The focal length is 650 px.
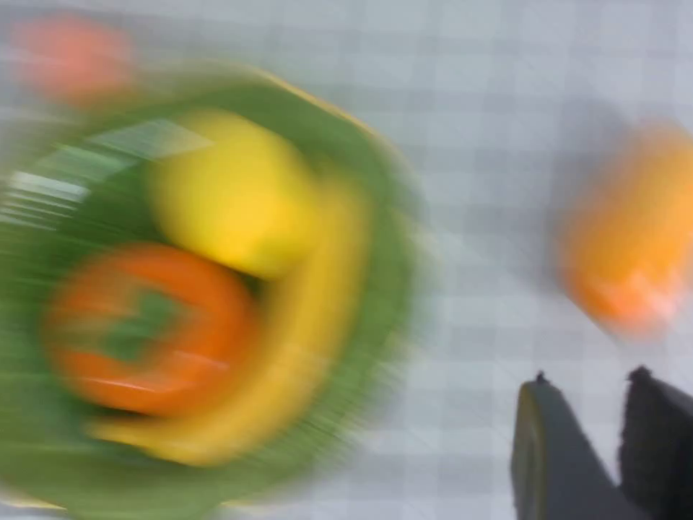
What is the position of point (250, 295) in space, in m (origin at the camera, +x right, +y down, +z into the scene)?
(-0.047, 0.017, 0.320)

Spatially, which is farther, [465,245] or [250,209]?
[465,245]

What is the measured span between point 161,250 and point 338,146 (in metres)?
0.11

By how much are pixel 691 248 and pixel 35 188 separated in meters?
0.35

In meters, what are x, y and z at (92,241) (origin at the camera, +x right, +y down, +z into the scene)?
(-0.136, -0.010, 0.350)

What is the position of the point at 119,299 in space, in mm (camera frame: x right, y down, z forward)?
(-110, 19, 315)

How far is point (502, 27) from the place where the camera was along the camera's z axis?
0.41 metres

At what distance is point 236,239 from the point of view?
32.0 centimetres

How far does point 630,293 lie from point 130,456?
268 mm

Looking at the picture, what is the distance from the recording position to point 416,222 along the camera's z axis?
38.7 cm

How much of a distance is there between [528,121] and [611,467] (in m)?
0.20

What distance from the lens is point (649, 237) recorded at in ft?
1.12

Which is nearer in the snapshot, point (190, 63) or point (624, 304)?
point (624, 304)

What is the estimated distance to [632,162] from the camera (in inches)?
15.58

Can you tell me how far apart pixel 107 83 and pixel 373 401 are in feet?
0.77

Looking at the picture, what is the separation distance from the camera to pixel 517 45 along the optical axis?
411mm

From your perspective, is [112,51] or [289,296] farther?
[112,51]

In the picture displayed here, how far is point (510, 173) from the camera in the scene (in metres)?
0.39

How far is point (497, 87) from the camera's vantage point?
40.6 centimetres

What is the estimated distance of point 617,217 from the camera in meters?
0.36

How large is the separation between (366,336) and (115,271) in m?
0.13
